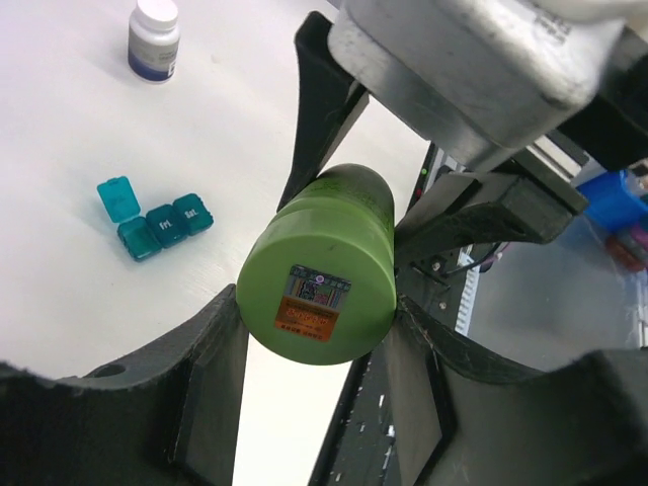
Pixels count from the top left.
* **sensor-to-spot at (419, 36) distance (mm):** 60
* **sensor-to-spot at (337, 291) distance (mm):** 120
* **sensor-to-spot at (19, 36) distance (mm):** 412
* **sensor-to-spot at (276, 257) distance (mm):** 117
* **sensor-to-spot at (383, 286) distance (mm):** 118
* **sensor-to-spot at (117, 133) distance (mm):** 422
